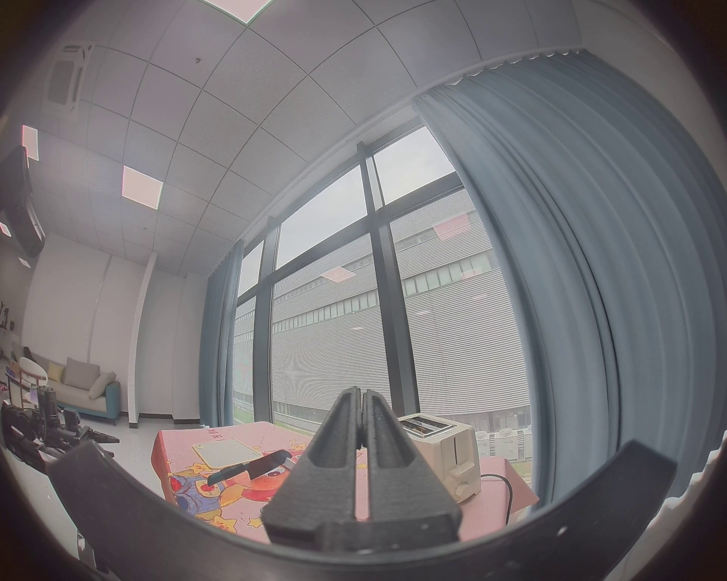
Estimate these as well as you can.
the surface at x=364, y=144 or the surface at x=445, y=230 farther away - the surface at x=364, y=144
camera-nearest of the surface at x=449, y=340 and the surface at x=329, y=301 - the surface at x=449, y=340
the surface at x=383, y=385 camera distance - 1.01 m
